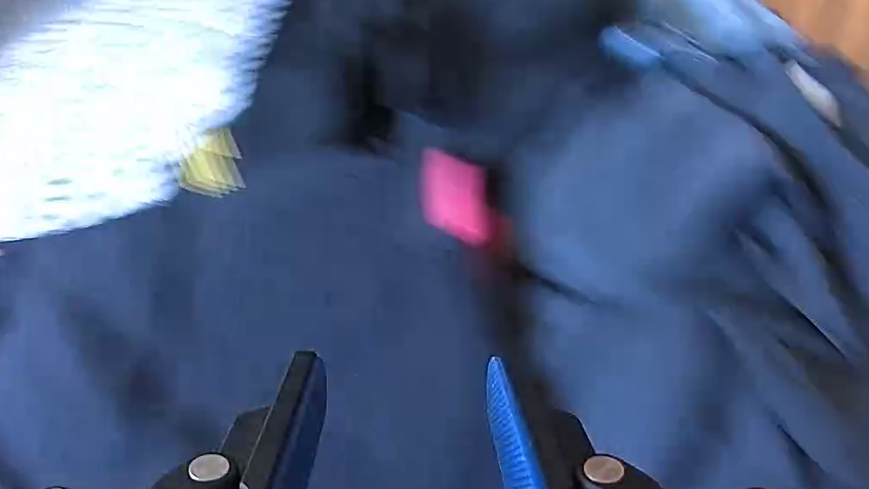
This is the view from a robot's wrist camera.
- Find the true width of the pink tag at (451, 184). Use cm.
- Approx. 3.3 cm
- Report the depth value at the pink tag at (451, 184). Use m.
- Approx. 0.280 m
